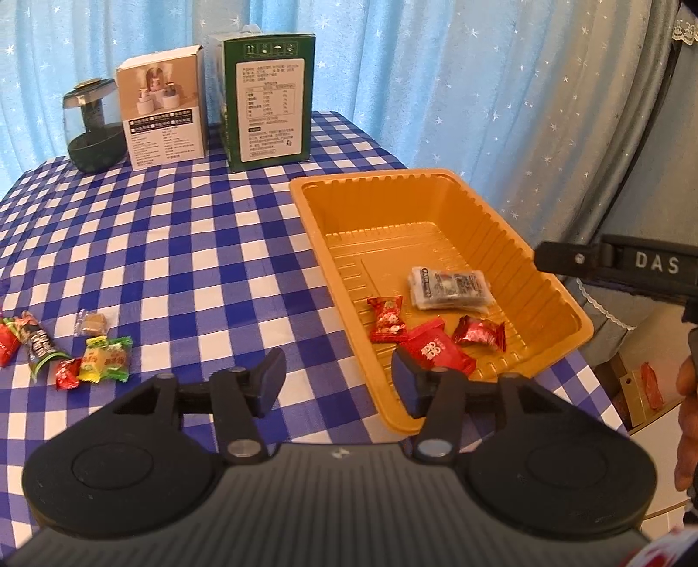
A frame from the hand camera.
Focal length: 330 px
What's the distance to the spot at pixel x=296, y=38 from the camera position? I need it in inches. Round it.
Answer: It's about 14 in away.
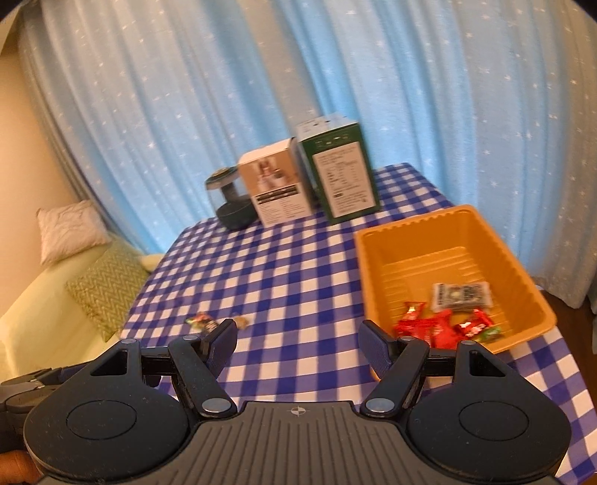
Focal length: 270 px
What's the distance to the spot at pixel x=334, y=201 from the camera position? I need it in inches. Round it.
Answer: It's about 23 in away.
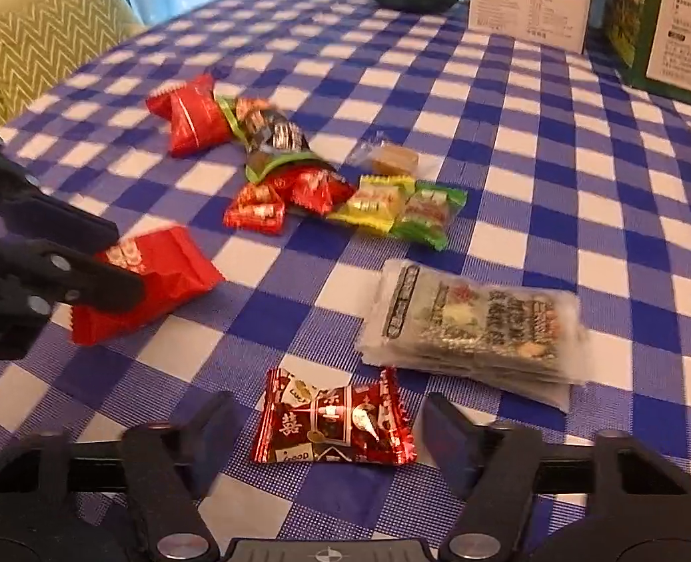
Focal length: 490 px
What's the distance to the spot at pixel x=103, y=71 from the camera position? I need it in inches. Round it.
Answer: It's about 16 in away.
